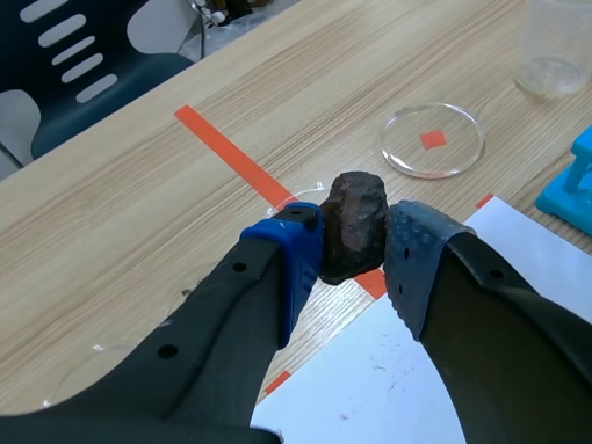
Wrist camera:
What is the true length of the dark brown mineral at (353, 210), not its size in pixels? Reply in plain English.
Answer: From one end to the other, the dark brown mineral at (353, 210) is roughly 3.2 centimeters.
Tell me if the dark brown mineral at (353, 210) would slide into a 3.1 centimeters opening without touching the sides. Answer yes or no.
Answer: Yes.
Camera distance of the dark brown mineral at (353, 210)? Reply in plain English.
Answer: From where the picture was taken, the dark brown mineral at (353, 210) is about 13.1 centimeters away.
